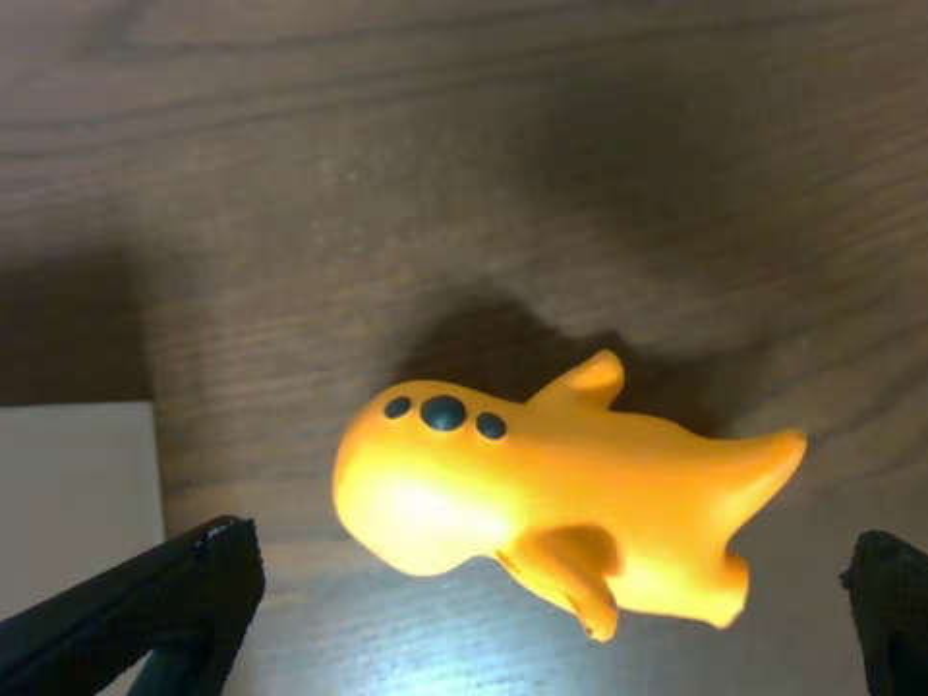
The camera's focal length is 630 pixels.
<question>Does the photo show a yellow toy?</question>
<answer>yes</answer>
